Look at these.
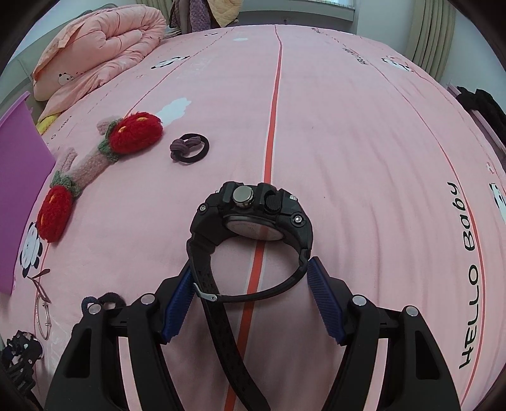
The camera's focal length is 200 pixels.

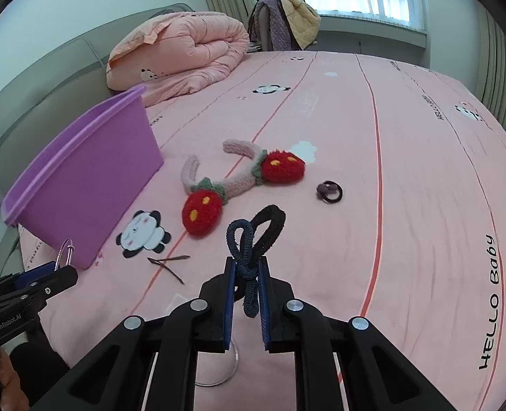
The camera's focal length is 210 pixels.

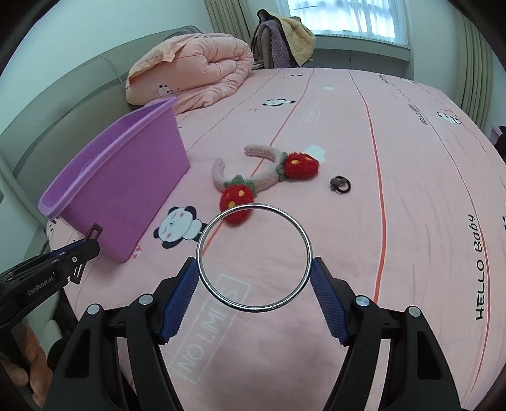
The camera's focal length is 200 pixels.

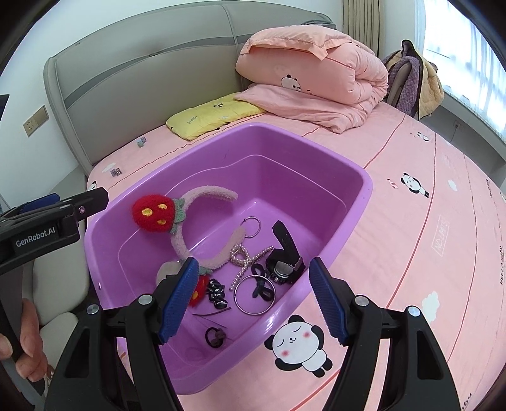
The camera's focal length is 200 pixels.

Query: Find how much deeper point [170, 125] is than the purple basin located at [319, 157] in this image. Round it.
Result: 45 cm more distance.
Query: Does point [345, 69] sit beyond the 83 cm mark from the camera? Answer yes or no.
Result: No.
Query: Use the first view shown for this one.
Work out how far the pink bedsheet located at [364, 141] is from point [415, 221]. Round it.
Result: Approximately 10 cm.
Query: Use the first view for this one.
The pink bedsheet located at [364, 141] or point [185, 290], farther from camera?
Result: My answer is the pink bedsheet located at [364, 141].
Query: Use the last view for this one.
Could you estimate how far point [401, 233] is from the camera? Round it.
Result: 38 cm from the camera.
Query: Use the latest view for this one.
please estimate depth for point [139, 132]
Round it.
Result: It's about 73 cm away.
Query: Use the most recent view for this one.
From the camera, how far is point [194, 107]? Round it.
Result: Around 80 cm.
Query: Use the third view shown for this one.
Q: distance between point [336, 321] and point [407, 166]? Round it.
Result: Roughly 41 cm in a straight line.
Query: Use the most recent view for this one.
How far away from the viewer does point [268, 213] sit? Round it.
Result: Approximately 44 cm.
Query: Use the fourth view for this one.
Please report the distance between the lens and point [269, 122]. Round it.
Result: I'd say 74 cm.
